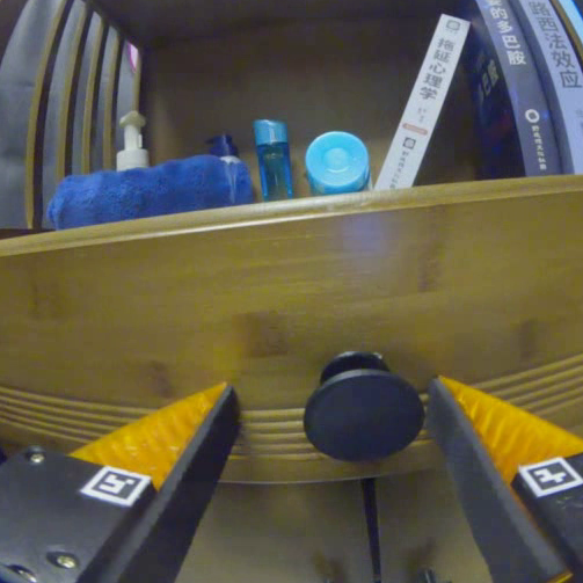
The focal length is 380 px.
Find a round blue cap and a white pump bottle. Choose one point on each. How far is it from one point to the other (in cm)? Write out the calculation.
Round blue cap: pixel (339, 165), depth ≈ 18.1 cm
White pump bottle: pixel (130, 145), depth ≈ 42.9 cm
Difference in the image plane ≈ 28.6 cm
Depth difference = 42.9 - 18.1 = 24.8 cm
Straight-line distance = √(difference in the image plane² + depth difference²) = √(28.6² + 24.8²) = 37.9 cm
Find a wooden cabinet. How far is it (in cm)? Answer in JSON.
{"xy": [325, 276], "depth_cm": 15.8}
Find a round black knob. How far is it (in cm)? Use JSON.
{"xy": [363, 408], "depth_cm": 13.0}
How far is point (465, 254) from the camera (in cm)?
15.8
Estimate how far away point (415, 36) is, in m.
0.54
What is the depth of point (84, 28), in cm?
32.2
